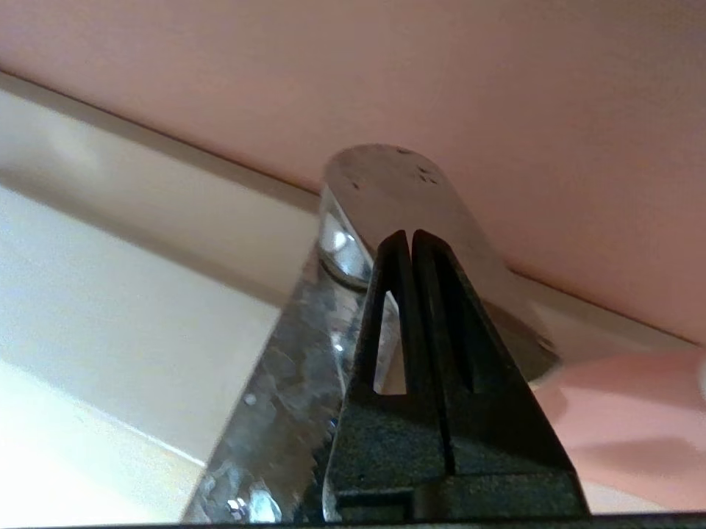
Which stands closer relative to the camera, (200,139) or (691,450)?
(691,450)

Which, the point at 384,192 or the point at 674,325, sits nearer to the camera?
the point at 384,192

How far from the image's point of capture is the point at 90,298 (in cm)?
30.1

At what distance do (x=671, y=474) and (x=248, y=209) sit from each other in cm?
22.2

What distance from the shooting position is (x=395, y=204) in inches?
5.83

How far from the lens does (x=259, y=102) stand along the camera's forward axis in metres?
0.223

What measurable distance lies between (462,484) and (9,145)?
0.377m

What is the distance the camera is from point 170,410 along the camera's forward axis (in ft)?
0.851

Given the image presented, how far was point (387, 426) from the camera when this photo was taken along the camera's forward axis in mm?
78

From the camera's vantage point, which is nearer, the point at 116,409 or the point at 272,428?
the point at 272,428

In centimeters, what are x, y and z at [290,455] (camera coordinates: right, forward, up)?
(-1.7, 13.4, -5.4)

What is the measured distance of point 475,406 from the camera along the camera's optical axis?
3.13 inches

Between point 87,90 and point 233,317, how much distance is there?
0.500 ft

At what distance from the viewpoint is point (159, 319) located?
0.295 m

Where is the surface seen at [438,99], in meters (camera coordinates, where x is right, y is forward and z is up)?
(0.034, 0.182, 0.064)

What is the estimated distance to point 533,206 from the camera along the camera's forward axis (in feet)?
0.640

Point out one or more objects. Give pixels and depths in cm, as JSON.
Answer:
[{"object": "pink container", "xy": [642, 419], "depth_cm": 13.4}]

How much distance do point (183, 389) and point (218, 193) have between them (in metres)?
0.111
